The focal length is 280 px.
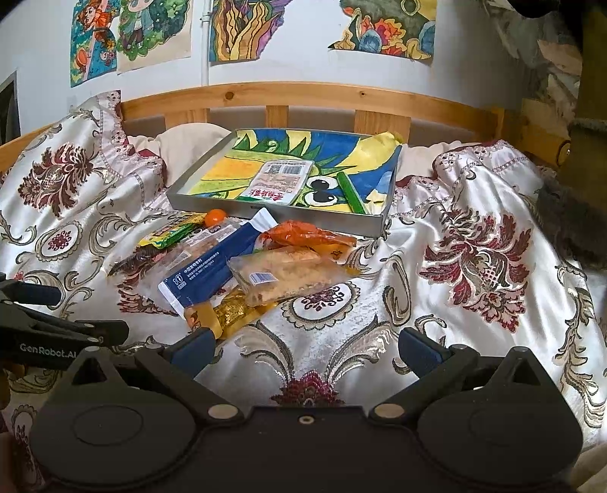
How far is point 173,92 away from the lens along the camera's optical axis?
0.535 meters

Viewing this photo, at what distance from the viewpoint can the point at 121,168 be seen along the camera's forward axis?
1.492ft

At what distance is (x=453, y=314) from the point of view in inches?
9.38

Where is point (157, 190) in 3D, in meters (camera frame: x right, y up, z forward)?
(-0.286, 0.137, 0.480)

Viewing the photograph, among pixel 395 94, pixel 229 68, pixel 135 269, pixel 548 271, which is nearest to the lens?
pixel 548 271

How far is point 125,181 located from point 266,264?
0.348 meters

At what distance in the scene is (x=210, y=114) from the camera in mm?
572

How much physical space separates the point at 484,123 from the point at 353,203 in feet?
1.360

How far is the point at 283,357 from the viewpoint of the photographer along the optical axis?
188mm

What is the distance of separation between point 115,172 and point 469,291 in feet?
2.028

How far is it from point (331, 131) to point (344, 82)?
15.7 centimetres

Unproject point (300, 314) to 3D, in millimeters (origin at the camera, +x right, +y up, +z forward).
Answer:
(-5, -41, 218)

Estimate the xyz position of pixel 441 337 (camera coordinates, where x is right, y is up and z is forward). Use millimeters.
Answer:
(108, -61, 204)

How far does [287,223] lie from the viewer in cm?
31.7

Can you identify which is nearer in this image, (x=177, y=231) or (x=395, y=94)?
(x=177, y=231)

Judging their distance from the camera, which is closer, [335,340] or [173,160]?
[335,340]

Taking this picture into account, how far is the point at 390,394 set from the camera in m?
0.178

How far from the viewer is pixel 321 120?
0.556 meters

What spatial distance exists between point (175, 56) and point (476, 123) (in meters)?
0.749

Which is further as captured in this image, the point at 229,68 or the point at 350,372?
the point at 229,68

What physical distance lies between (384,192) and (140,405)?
1.344 feet

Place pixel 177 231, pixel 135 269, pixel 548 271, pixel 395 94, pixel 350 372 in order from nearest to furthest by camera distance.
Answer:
pixel 350 372, pixel 548 271, pixel 135 269, pixel 177 231, pixel 395 94

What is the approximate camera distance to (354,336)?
0.642 ft
